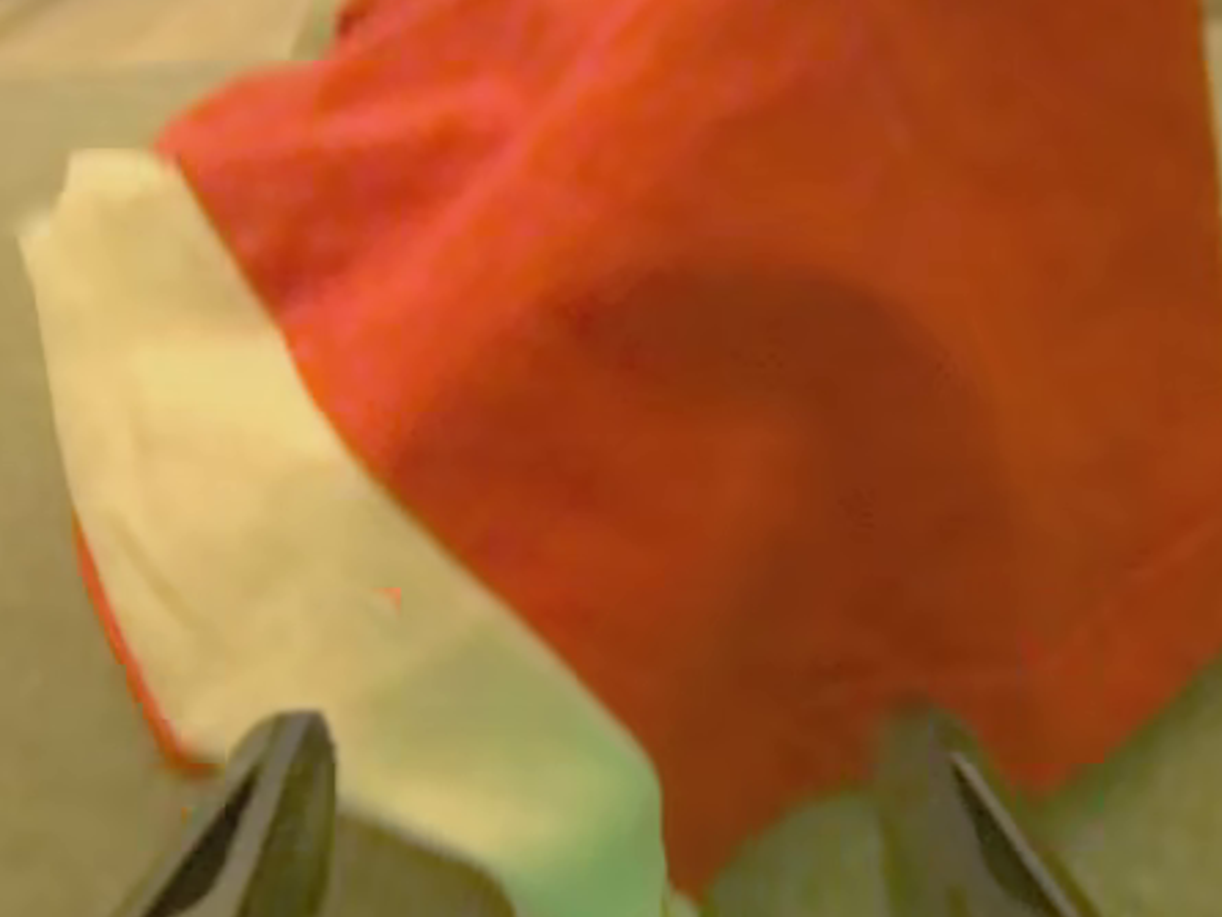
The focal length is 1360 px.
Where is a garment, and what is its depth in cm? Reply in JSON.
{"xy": [654, 421], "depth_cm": 14.6}
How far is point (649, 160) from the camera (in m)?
0.140
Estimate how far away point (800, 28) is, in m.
0.142
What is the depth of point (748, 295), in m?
0.142
